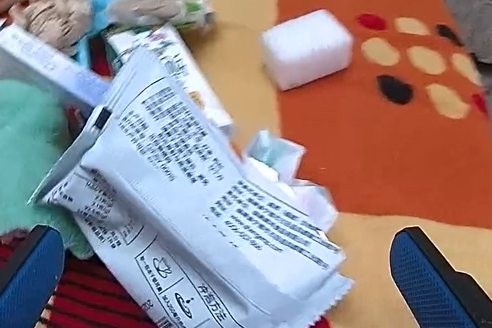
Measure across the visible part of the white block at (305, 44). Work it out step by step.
Actual size ~ 4.6 cm
Edges: (295, 18), (318, 78)
Size in pixels = sqrt((318 - 295)**2 + (78 - 18)**2) = 64 px
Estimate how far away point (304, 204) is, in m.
0.157
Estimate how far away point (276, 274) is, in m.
0.131
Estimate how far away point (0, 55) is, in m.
0.236
